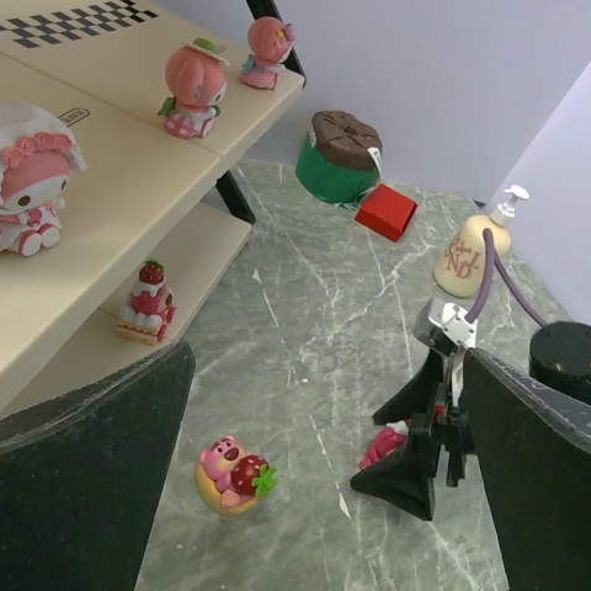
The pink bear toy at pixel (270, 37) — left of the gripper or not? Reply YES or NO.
YES
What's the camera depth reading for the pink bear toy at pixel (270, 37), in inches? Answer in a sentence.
It's roughly 16.3 in from the lens.
